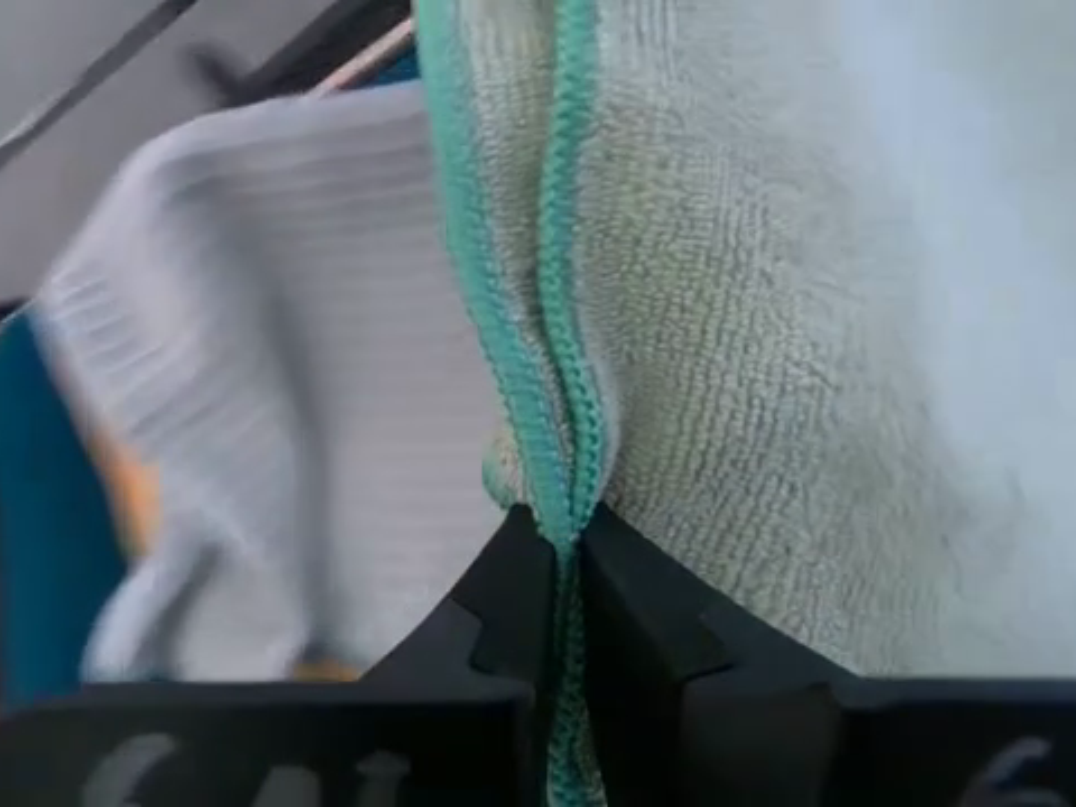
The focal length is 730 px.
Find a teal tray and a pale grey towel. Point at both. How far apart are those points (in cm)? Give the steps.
Teal tray: at (36, 527), depth ≈ 24.0 cm
Pale grey towel: at (270, 384), depth ≈ 21.7 cm
Offset across the image ≈ 9.7 cm
Depth offset = 24.0 − 21.7 = 2.3 cm
Total distance = √(offset across the image² + depth offset²) = √(9.7² + 2.3²) = 10.0 cm
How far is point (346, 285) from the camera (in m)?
0.216
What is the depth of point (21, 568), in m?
0.233
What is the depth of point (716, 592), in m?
0.075
